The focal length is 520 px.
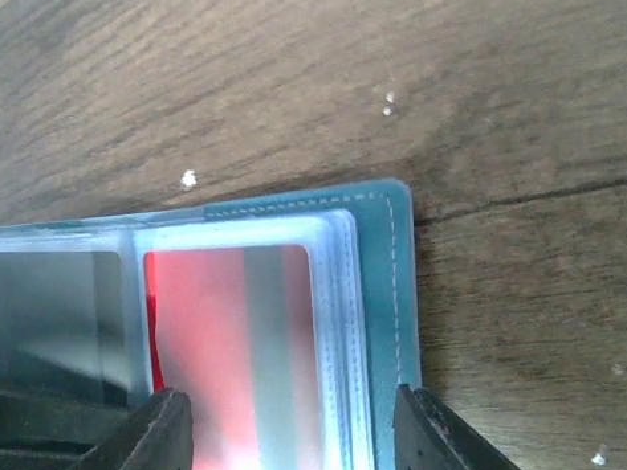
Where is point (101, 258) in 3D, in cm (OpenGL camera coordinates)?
(-5.9, -0.7, -14.0)

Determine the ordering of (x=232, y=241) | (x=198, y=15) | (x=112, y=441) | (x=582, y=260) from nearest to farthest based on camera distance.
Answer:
(x=112, y=441) → (x=582, y=260) → (x=232, y=241) → (x=198, y=15)

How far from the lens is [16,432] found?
0.131m

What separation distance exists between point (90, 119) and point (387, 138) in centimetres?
10.5

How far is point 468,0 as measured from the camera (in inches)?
4.40

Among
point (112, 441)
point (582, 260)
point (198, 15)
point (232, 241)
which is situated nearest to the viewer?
point (112, 441)

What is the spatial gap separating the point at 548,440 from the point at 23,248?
14.4 centimetres

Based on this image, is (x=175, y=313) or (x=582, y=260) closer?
(x=582, y=260)

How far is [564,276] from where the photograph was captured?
105mm

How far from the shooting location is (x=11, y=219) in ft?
0.626

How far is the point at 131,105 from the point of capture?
15.9cm

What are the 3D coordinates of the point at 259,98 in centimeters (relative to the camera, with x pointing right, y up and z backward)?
(-1.5, 3.6, -13.7)

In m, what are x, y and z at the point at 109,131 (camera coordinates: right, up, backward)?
(-0.067, 0.034, -0.164)

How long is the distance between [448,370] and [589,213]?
4.3 cm

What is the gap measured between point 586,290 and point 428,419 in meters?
0.045

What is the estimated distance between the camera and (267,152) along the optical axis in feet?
0.447

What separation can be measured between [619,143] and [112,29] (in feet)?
0.482

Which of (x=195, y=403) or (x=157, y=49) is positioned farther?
(x=157, y=49)

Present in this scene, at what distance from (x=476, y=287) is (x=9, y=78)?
0.184 meters

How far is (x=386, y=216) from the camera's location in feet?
0.371

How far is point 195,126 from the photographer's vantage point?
148 mm

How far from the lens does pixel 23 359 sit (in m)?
0.149

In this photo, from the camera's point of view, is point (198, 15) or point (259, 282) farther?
point (198, 15)
